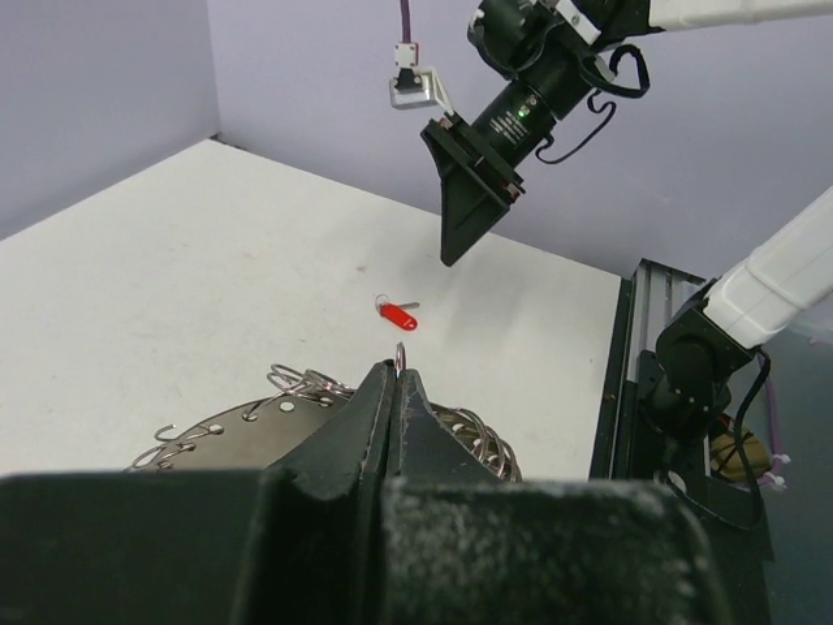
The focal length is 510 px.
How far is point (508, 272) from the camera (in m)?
0.69
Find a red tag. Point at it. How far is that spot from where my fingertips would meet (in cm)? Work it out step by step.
Where the fingertips would meet: pixel (396, 377), depth: about 14.9 cm
Red tag: pixel (388, 311), depth: about 58.9 cm
Ahead = object depth - fingertip depth = 58.9 - 14.9 = 44.0 cm
Right of the fingertips: about -2.4 cm
Down from the fingertips: about -2.5 cm
Total distance = sqrt(ahead^2 + right^2 + down^2) = sqrt(44.0^2 + (-2.4)^2 + (-2.5)^2) = 44.1 cm
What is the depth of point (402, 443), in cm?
8.9
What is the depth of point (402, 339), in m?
0.56
